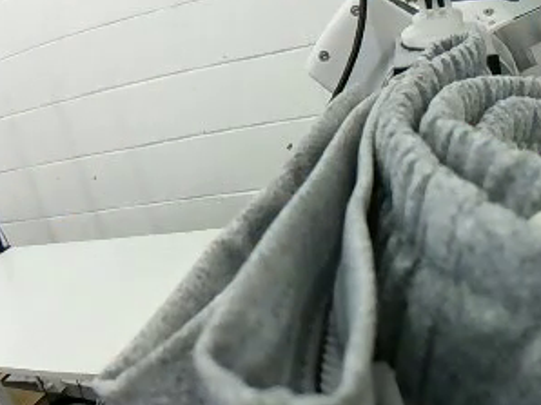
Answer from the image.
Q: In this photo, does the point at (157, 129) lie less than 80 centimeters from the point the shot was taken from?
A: no
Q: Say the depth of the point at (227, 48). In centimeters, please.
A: 176
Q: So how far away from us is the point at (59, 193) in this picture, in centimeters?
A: 209
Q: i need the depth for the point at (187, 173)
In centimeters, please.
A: 191
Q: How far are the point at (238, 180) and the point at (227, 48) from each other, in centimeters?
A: 38
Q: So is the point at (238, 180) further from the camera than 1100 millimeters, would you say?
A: yes
